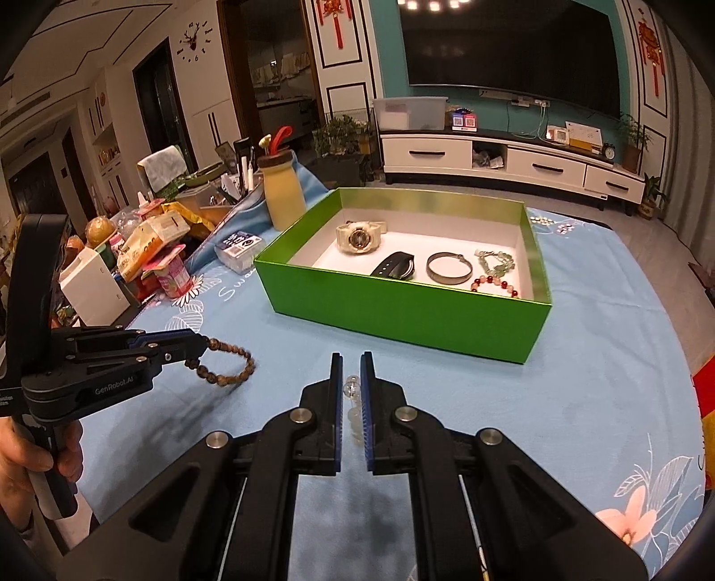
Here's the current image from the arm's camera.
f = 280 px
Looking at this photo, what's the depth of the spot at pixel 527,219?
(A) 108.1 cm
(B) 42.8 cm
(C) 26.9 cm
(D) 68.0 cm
C
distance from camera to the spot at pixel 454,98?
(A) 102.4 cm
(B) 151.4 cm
B
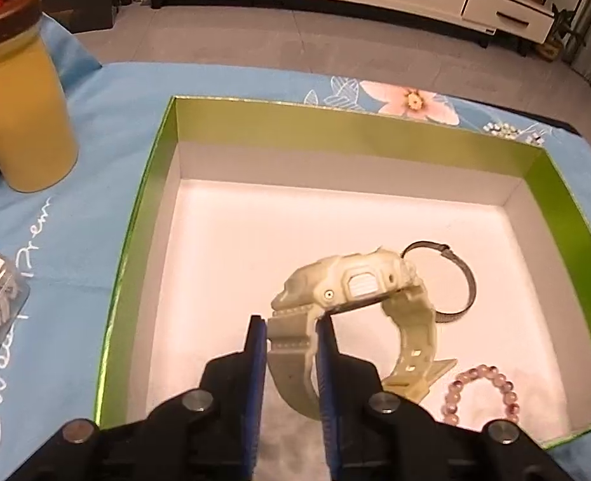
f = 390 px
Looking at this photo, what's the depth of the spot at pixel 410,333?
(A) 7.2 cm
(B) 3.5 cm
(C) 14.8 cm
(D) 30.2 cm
C
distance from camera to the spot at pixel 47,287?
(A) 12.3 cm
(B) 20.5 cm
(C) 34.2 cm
B
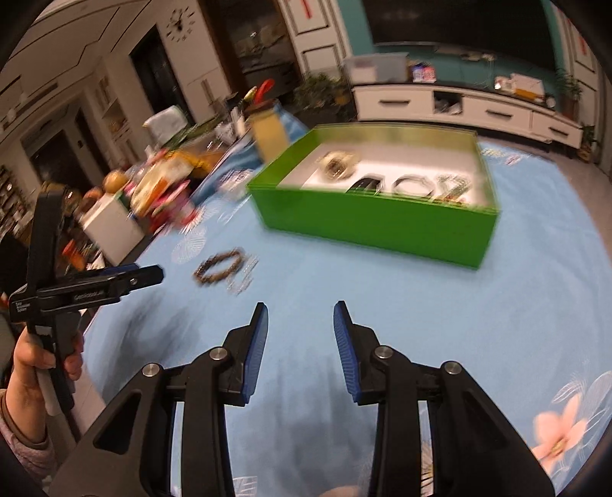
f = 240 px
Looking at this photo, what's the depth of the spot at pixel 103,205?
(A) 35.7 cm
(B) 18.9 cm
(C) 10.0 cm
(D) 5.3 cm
A
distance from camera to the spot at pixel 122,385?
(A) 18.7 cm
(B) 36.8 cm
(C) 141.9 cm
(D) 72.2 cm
A
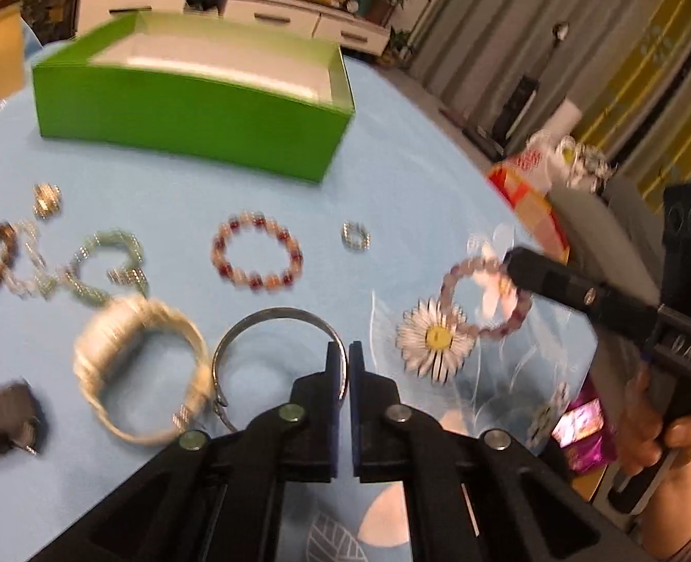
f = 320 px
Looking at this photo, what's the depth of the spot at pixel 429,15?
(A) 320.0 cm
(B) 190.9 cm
B
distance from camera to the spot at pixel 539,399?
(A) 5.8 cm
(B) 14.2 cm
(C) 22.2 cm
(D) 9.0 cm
C
